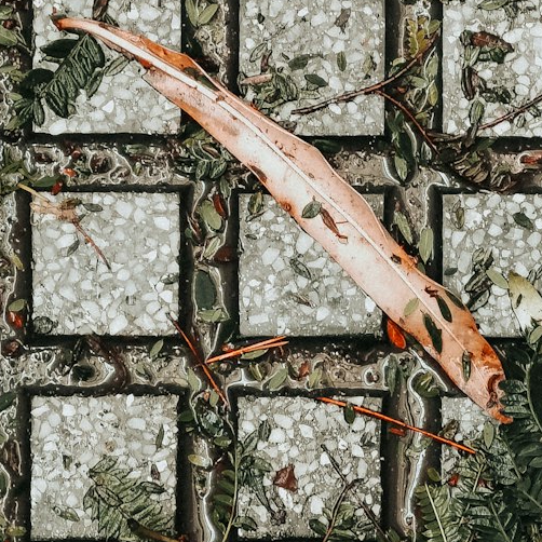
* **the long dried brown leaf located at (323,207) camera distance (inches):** 16.1
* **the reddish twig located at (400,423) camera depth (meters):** 0.418
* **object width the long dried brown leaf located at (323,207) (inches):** 0.7
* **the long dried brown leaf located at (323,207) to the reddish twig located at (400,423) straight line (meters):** 0.070
